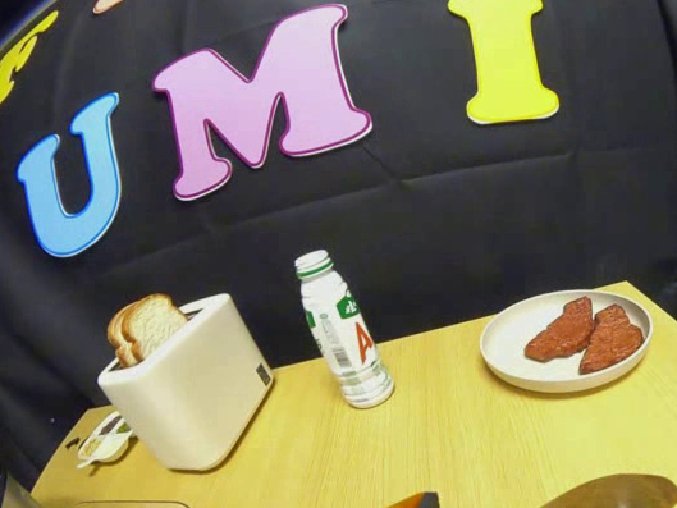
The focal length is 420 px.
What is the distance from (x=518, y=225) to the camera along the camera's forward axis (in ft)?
2.189

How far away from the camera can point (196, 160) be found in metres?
0.704

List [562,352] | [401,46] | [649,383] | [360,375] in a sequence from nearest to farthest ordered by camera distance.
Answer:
[649,383] < [562,352] < [360,375] < [401,46]

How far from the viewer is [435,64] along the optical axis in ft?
2.070

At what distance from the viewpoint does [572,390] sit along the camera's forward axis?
32.5 cm

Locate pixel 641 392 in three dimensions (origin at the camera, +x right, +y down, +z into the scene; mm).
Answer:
(274, 144, 283)

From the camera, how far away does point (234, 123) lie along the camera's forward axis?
68.7 cm

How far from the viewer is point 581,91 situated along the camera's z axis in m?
0.603

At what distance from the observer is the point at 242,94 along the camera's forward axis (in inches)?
26.58

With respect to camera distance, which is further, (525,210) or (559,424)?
(525,210)

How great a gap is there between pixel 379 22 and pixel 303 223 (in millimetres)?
420

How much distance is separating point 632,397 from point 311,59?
2.403ft

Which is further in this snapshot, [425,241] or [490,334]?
[425,241]

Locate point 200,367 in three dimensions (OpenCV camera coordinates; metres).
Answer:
(-0.183, 0.144, 0.478)

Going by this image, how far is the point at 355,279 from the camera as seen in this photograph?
28.20 inches

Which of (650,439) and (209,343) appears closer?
(650,439)

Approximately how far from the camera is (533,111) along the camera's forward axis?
2.049 ft

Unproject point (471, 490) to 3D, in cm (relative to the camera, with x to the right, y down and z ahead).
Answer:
(9.1, 21.5, 26.8)

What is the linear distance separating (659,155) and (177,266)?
0.947 metres

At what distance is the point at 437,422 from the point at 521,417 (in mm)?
91

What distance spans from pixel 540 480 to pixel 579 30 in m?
0.821

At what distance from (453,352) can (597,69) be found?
63.3 cm

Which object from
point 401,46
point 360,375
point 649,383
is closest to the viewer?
point 649,383
